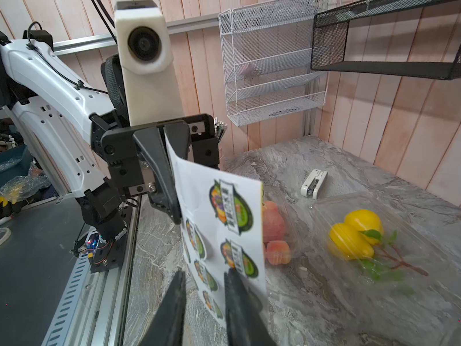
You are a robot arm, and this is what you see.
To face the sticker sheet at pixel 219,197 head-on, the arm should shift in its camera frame up.
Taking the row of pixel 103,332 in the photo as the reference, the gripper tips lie above it.
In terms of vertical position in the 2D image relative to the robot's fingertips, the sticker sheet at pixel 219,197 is further up.
